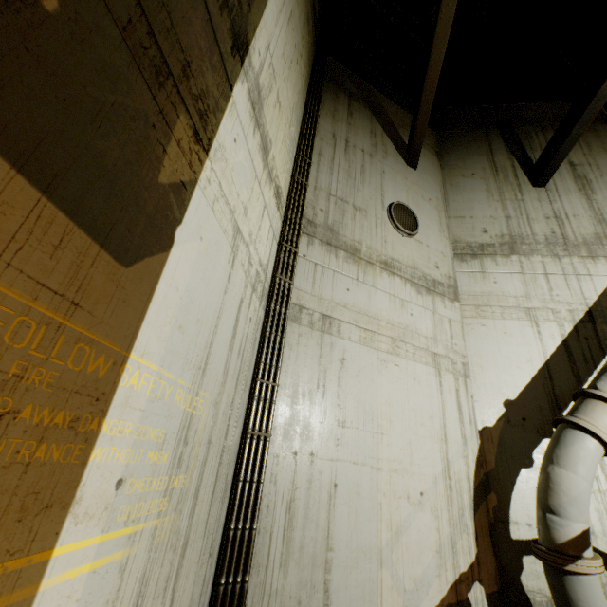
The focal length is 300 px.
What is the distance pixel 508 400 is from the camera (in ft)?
17.3

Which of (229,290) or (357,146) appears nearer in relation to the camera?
(229,290)

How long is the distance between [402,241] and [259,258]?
3.54 metres

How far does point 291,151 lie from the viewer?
512 centimetres

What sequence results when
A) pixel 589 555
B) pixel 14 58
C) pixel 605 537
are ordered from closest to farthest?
pixel 14 58
pixel 589 555
pixel 605 537

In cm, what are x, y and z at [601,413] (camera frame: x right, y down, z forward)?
(386, 142, 393)

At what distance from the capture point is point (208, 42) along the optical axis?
2205 millimetres

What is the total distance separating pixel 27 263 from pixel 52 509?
3.13ft

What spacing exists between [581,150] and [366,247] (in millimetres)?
7086

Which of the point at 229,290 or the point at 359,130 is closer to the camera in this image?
the point at 229,290

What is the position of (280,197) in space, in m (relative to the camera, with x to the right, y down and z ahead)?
(-0.34, -1.57, 4.50)

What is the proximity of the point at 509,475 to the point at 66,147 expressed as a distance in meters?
6.40

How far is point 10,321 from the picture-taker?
1.01 metres

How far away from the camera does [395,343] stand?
4926 mm

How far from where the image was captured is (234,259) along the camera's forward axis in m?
2.88

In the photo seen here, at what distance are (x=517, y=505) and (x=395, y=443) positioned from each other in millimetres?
2248

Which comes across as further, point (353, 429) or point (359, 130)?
point (359, 130)

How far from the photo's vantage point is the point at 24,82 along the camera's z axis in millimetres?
1016

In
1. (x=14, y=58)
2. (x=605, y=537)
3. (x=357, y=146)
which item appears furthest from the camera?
(x=357, y=146)

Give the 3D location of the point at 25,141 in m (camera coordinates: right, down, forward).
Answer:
(-0.94, -0.55, 1.03)

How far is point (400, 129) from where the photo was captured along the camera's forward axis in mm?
7781

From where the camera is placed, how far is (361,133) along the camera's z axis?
680cm

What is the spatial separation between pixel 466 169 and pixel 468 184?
1.87 ft
